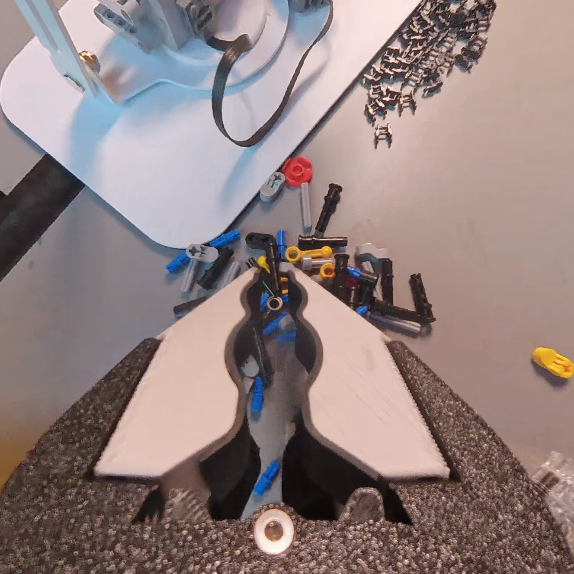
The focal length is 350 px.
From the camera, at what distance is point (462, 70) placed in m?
0.194

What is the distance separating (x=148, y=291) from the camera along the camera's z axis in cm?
18.0

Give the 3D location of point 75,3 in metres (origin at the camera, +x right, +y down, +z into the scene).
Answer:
(-0.125, -0.165, 0.215)

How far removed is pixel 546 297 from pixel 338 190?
11.0cm

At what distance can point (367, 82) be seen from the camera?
0.195 meters

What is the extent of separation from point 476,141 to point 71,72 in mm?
202

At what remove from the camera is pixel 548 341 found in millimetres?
161

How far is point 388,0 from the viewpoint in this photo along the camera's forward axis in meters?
0.201

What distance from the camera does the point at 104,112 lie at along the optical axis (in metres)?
0.200

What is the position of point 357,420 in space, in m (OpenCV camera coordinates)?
(0.015, 0.029, 0.072)

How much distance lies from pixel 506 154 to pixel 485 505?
7.03 inches

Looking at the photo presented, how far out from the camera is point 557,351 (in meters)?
0.159

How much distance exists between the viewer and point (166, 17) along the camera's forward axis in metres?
0.172

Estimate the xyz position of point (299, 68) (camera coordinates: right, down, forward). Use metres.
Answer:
(0.006, -0.108, 0.184)

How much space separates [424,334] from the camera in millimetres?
165
